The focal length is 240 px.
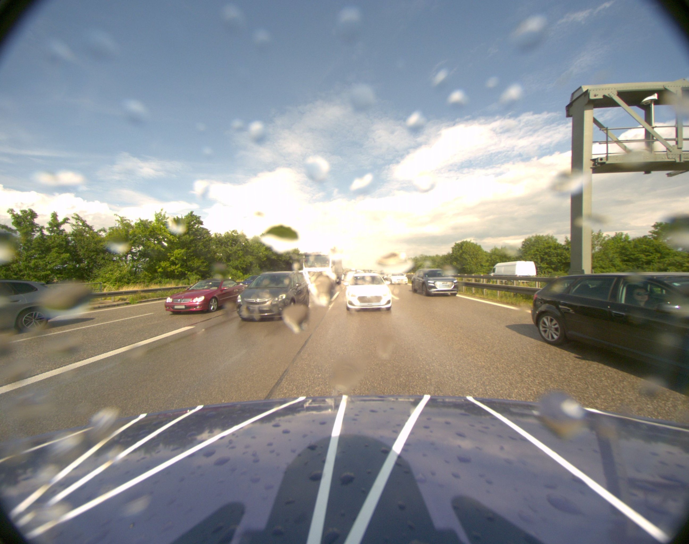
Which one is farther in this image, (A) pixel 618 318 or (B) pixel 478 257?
(B) pixel 478 257

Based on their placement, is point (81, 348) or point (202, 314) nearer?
point (81, 348)

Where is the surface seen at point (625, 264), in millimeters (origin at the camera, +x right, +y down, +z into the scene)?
(38298, -1394, 33097)

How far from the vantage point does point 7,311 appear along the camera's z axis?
670cm

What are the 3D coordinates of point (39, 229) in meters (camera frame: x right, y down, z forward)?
(-21.90, -3.23, 17.29)

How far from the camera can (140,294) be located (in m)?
16.1

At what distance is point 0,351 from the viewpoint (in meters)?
5.82

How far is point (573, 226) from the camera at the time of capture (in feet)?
29.6

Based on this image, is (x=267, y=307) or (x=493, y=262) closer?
(x=267, y=307)

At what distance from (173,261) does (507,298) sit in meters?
28.9

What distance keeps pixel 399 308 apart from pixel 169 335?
323 inches

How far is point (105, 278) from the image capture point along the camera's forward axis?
61.2 ft

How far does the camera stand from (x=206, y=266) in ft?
95.4

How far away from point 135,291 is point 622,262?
53769 millimetres

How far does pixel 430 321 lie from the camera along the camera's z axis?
7738 millimetres

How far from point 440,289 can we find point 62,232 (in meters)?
28.0

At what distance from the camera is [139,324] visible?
8.54 meters

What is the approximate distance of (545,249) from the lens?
40.6 meters

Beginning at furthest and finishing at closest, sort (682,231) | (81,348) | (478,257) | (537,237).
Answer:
(478,257) > (537,237) > (682,231) > (81,348)

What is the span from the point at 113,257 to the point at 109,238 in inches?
185

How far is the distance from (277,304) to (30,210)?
2225 cm

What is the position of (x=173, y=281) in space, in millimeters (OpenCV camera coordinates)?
(-16568, 702, 23258)

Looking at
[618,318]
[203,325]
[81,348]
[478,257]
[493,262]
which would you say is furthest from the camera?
[478,257]
